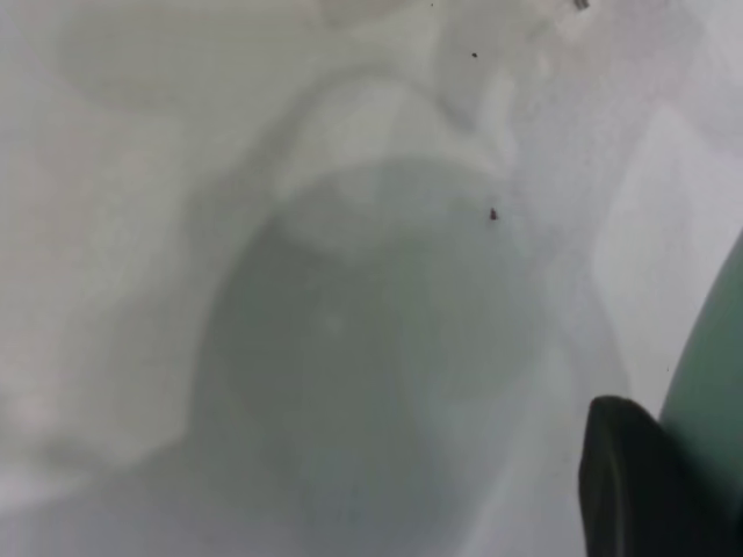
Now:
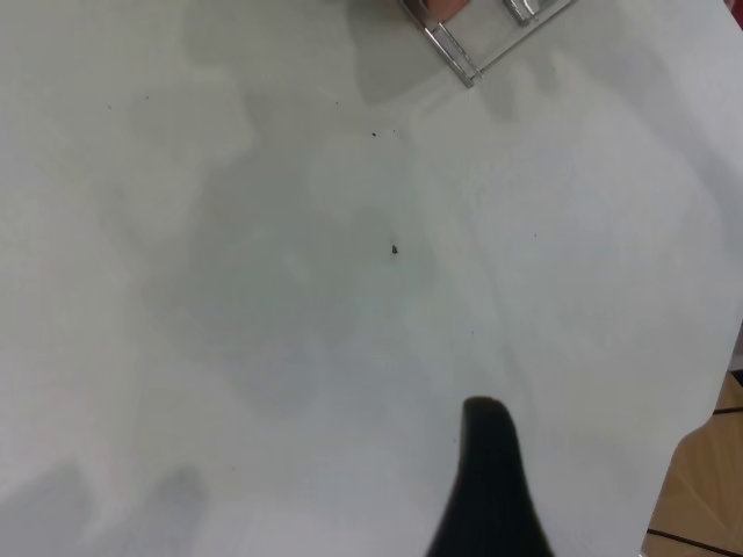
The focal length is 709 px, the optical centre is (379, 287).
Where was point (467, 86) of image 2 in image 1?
[579, 7]
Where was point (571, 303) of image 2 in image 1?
[682, 292]
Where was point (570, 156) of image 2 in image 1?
[682, 107]
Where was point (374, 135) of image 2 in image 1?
[471, 51]
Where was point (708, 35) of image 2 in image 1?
out of view
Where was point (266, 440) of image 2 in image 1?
[329, 473]
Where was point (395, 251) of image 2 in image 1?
[493, 216]
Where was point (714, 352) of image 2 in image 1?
out of view
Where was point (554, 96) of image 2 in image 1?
[667, 31]
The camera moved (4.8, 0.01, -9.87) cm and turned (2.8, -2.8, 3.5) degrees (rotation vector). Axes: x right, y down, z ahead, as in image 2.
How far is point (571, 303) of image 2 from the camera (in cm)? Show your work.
Same point in image 1: (682, 292)
Lens distortion: small
With the camera's turn undone = (682, 292) rotated by (-2.8, 2.8, -3.5) degrees = (725, 307)
Parallax in x = 725 - 571 = 154 px
Pixels from centre = 725 - 379 = 346 px
Depth = (focal length * move right - pixels from centre * move ahead) / parallax = (709 * 4.8 - 346 * (-9.87)) / 154 = (3403.2 - (-3415.02)) / 154 = 6818.22 / 154 = 44.3 cm
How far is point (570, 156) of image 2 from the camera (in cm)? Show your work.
Same point in image 1: (682, 107)
Lens distortion: small
With the camera's turn undone = (682, 107) rotated by (-2.8, 2.8, -3.5) degrees = (709, 121)
Parallax in x = 709 - 570 = 139 px
Pixels from centre = 709 - 379 = 330 px
Depth = (focal length * move right - pixels from centre * move ahead) / parallax = (709 * 4.8 - 330 * (-9.87)) / 139 = (3403.2 - (-3257.1)) / 139 = 6660.3 / 139 = 47.9 cm
